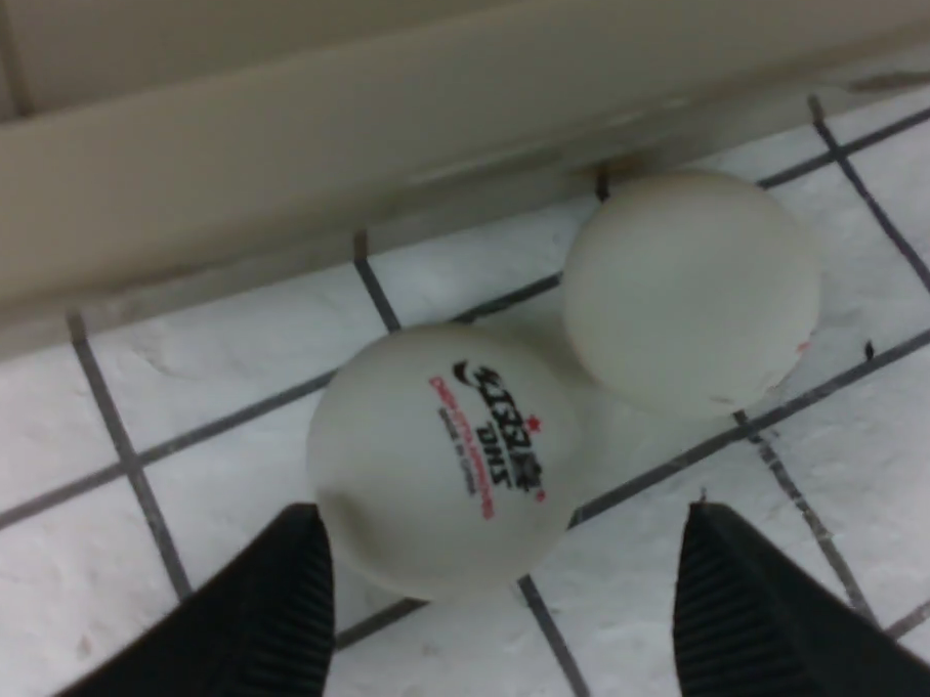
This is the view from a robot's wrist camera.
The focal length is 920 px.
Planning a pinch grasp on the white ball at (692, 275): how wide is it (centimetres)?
roughly 3.8 cm
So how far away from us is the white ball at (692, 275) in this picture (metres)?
Somewhere near 0.136 m.
